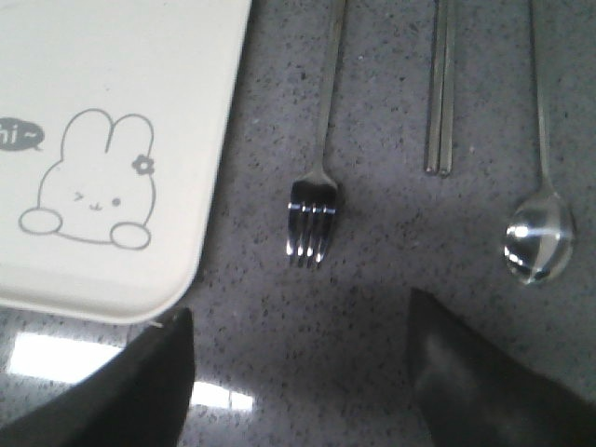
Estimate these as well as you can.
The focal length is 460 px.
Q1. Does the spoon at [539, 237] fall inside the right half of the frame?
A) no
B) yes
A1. B) yes

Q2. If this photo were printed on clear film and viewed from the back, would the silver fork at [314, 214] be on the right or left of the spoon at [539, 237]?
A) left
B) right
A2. B) right

